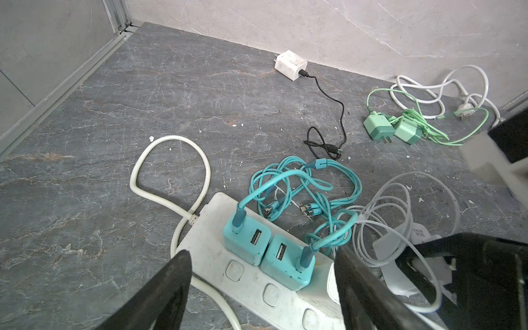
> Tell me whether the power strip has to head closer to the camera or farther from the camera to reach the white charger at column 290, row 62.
Farther.
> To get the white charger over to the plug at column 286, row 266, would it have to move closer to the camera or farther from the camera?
Closer.
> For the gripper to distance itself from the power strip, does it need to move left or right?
Left.
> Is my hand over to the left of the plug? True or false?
True.
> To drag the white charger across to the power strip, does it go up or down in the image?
Down.
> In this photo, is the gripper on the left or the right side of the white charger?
Left.
